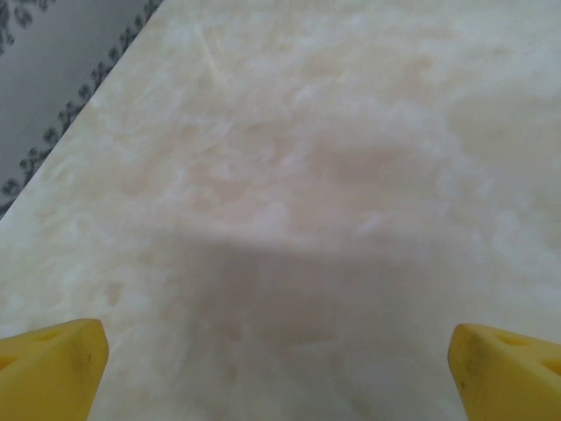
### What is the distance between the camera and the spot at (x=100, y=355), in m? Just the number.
0.094

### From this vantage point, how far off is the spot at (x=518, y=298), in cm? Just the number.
14.3

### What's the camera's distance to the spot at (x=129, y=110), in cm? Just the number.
25.9

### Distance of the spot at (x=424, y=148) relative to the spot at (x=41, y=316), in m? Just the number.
0.227

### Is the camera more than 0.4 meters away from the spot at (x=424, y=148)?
No.

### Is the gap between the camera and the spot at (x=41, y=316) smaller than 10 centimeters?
No.

